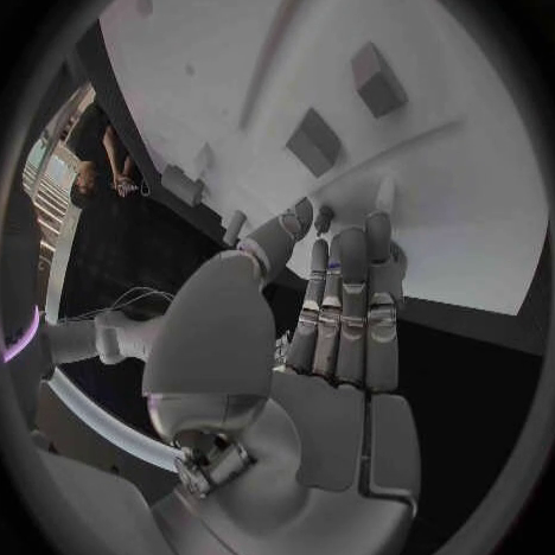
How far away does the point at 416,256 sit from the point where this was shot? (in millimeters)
106
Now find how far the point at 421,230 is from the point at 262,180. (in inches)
5.2
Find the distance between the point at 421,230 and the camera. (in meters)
0.083
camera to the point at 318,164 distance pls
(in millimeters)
66
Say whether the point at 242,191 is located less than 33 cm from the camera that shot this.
yep
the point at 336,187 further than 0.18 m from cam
nope
